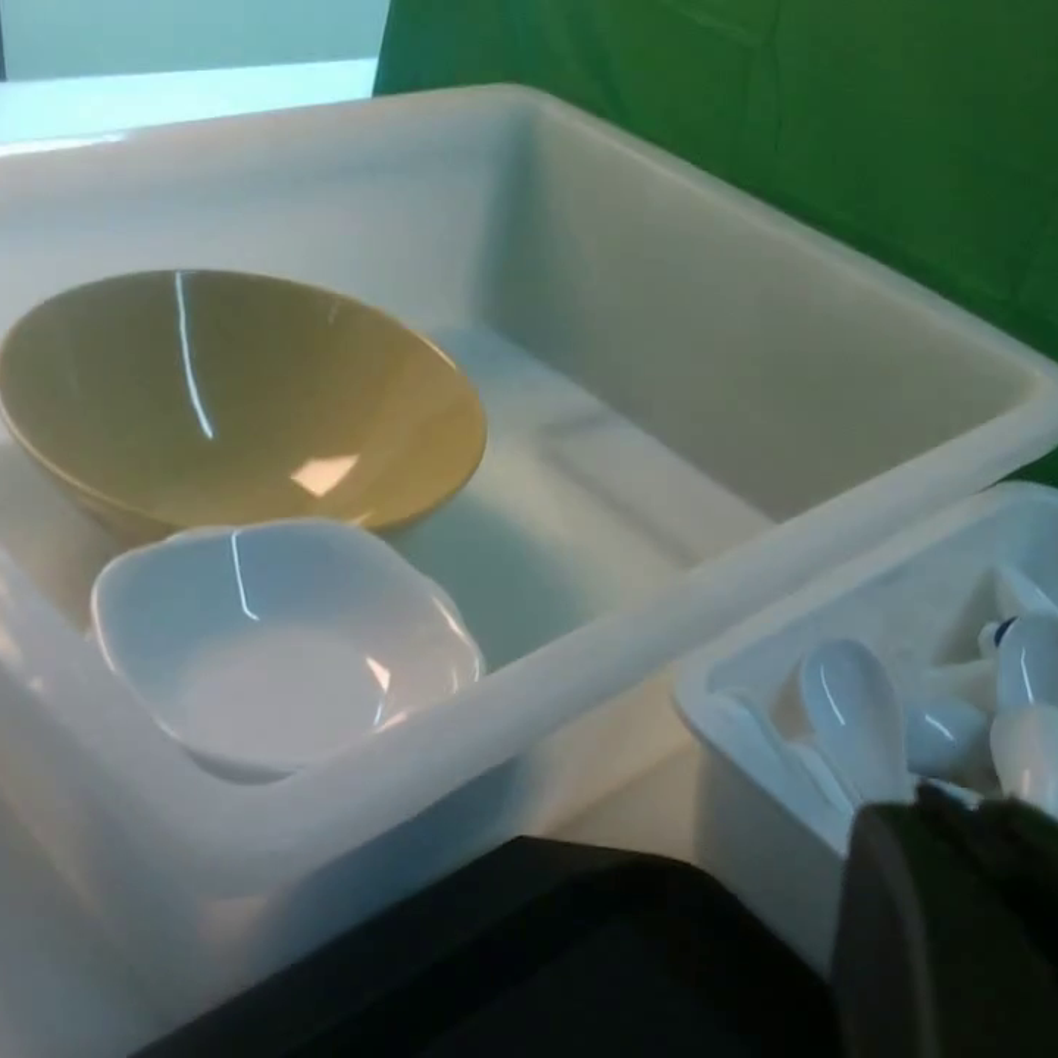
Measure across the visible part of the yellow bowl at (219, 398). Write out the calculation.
Physical size ≈ 22.4 cm
Edges: (0, 412), (475, 391)
Size in the image = sqrt((475 - 0)^2 + (412 - 391)^2) = 475 px
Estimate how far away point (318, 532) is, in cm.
52.0
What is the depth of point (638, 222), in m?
0.798
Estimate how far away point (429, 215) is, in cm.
83.6
